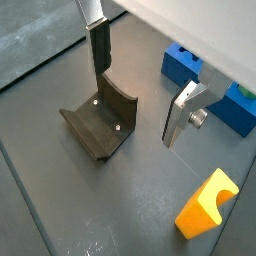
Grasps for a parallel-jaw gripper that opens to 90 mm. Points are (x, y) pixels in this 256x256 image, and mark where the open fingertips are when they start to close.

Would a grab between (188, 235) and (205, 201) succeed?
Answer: No

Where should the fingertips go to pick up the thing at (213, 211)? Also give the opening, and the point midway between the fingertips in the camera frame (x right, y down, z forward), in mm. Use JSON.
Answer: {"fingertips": [[183, 177], [225, 227]], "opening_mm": 66, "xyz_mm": [106, 74, 210]}

